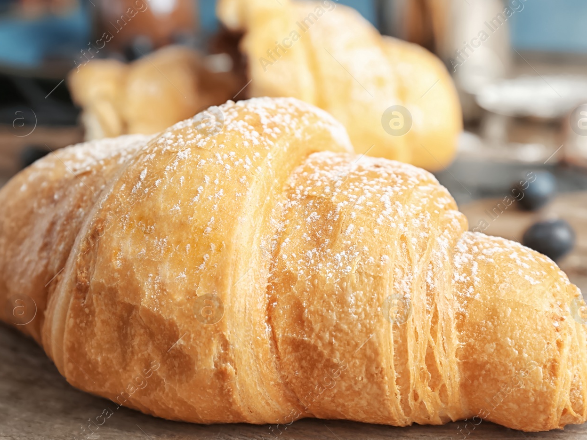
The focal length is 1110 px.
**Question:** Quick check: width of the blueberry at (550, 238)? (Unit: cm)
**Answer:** 1.5 cm wide.

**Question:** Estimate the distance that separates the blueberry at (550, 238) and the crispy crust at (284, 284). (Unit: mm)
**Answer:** It's about 111 mm.

